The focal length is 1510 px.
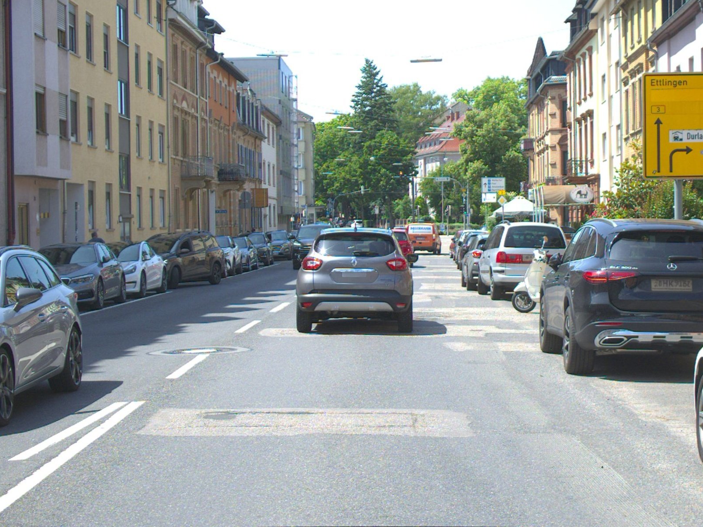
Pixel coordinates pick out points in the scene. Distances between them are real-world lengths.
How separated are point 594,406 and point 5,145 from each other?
27664 mm

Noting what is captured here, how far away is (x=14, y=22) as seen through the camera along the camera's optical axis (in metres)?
39.3

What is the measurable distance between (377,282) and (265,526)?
13.7 meters

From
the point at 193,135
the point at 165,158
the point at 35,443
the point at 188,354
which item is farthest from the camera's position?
the point at 193,135

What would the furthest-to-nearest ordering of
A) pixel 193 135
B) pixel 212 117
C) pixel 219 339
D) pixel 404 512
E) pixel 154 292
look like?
1. pixel 212 117
2. pixel 193 135
3. pixel 154 292
4. pixel 219 339
5. pixel 404 512

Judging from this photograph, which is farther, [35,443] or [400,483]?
[35,443]

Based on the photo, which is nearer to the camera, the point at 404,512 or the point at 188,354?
the point at 404,512

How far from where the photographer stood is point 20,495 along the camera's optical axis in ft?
30.0

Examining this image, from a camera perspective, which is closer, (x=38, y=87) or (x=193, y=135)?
(x=38, y=87)

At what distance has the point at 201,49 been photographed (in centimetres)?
7200

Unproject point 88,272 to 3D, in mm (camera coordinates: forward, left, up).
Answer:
(31726, 5529, -183)

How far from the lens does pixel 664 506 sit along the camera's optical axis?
8486 mm

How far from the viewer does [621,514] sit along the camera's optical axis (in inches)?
329

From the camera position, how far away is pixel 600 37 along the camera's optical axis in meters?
75.9

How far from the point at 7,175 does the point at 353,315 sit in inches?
743

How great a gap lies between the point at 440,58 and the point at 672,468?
53.5 meters

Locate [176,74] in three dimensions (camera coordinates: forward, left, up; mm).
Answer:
(65499, 7600, 8163)

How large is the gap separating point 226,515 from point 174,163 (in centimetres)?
5635

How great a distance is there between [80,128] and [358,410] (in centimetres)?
3306

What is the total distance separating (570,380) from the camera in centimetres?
1552

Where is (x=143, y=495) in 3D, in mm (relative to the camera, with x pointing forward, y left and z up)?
(8967, 1238, -1369)

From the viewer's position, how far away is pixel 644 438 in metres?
11.2

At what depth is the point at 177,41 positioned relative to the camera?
215 feet
